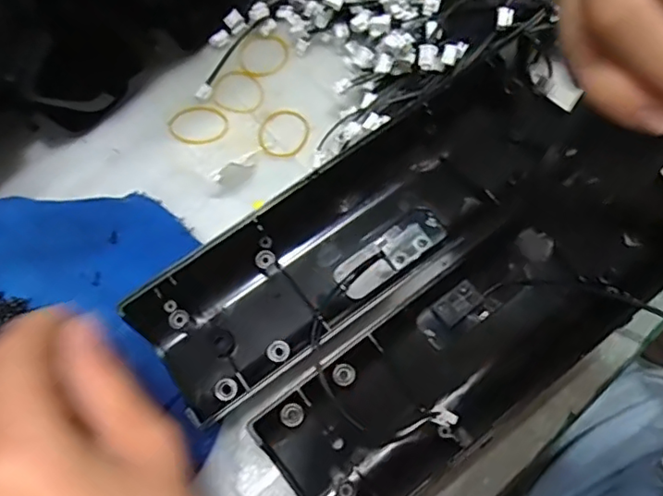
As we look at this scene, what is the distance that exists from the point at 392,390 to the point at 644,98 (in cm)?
17.5

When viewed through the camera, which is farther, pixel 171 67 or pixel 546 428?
pixel 171 67

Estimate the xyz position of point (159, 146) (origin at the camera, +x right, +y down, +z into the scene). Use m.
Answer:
(-0.098, -0.058, 0.333)

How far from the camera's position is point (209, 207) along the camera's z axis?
319 millimetres

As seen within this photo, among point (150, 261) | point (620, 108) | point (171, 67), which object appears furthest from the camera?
point (171, 67)

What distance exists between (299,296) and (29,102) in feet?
0.55

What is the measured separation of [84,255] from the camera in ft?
1.00

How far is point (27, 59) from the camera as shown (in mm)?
272

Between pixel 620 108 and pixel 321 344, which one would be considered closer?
pixel 620 108

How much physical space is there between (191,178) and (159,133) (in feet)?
0.12

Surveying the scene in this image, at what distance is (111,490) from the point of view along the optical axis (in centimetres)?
17.2

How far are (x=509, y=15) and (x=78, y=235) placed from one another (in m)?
0.25

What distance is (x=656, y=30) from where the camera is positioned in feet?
0.47

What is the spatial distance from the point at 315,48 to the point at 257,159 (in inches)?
3.20

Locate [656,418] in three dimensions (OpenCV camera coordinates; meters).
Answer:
(0.252, 0.132, 0.461)

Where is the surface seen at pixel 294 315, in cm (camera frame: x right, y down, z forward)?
(-1.8, 3.3, 28.9)

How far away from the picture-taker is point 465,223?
0.997 feet

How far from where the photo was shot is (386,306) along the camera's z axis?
28.8 centimetres

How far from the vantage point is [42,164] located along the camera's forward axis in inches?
13.10

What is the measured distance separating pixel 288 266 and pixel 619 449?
12.49 inches

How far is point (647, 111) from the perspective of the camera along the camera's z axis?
157 mm

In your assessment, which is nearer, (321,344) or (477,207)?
(321,344)

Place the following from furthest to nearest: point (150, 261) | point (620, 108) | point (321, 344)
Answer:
point (150, 261)
point (321, 344)
point (620, 108)
